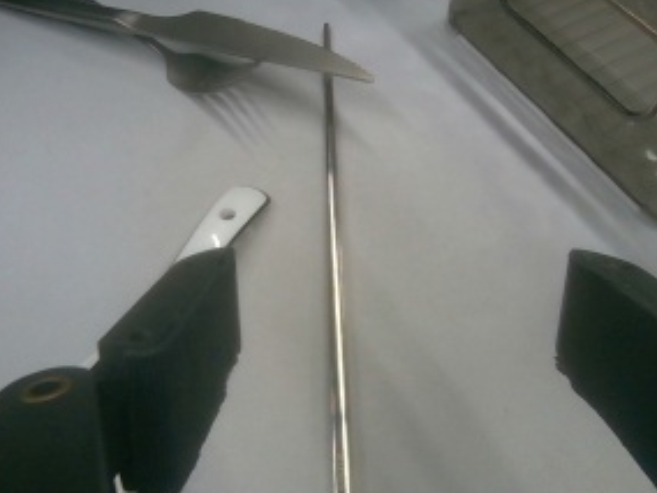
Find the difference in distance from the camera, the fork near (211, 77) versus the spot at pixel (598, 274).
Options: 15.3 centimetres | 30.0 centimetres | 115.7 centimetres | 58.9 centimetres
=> 15.3 centimetres
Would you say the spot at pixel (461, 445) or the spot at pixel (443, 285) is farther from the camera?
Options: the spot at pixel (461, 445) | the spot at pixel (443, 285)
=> the spot at pixel (443, 285)
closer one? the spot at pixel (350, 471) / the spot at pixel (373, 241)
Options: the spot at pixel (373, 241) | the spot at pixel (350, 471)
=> the spot at pixel (350, 471)
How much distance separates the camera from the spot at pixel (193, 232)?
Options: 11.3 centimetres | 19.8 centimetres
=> 19.8 centimetres
